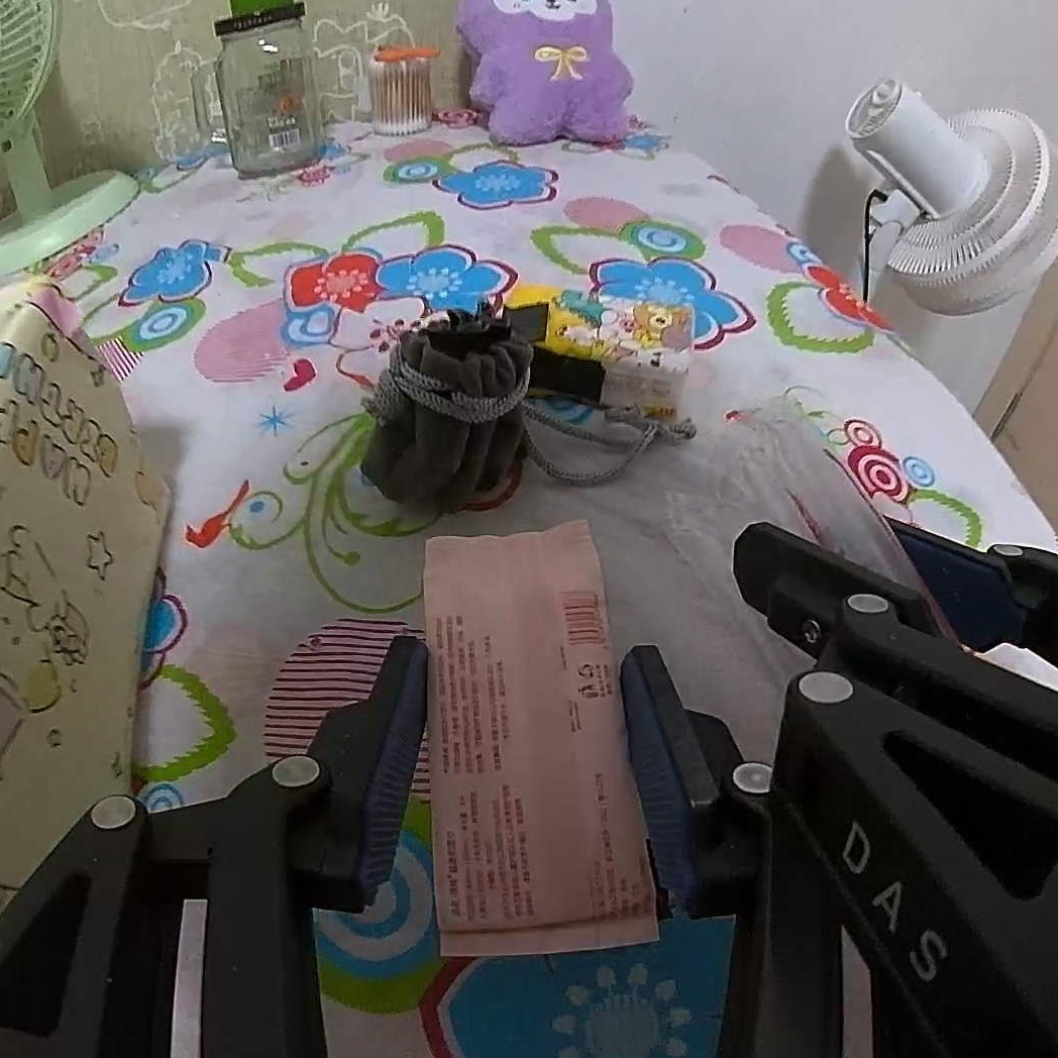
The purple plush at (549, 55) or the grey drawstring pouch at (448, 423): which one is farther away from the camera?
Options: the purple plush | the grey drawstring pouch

the purple plush

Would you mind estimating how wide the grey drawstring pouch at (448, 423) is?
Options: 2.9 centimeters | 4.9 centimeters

4.9 centimeters

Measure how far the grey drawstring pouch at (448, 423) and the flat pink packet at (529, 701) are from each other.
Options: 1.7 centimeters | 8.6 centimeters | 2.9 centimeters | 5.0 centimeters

8.6 centimeters

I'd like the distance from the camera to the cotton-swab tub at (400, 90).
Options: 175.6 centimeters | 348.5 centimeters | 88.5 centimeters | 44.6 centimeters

44.6 centimeters

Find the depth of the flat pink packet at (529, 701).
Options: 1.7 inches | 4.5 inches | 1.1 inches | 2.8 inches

4.5 inches

